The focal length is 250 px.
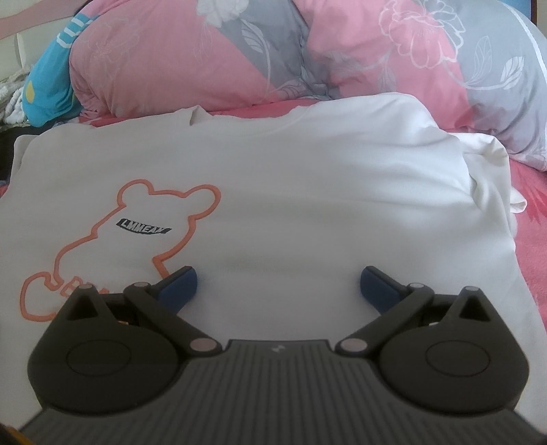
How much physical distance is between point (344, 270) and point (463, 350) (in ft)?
0.244

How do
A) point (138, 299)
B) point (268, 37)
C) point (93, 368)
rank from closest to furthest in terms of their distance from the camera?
point (93, 368), point (138, 299), point (268, 37)

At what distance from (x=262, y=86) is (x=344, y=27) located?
13.3 cm

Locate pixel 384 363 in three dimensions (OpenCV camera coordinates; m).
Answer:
(0.024, 0.034, 0.045)

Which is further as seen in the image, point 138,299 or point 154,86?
point 154,86

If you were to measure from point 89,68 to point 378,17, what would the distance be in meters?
0.390

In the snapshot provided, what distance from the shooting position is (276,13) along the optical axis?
0.250 m

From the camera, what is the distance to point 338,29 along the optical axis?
0.241m

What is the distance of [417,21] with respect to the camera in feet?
0.607

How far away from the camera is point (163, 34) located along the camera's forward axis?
0.789ft

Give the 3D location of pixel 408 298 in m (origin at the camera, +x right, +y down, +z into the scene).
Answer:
(0.042, 0.028, 0.072)

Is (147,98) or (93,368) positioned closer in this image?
(93,368)

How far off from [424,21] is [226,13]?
23.0 centimetres

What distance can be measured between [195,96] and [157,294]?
0.937 ft

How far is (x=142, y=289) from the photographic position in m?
0.075

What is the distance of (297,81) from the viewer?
12.75 inches

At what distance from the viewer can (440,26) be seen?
0.176 m

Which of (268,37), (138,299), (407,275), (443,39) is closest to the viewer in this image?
(138,299)

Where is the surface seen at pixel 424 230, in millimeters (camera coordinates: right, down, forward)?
(84, 11, 129)

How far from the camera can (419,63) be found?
21.9cm

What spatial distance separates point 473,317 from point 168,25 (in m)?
0.383

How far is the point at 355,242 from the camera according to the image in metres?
0.125

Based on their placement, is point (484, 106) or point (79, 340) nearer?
point (79, 340)
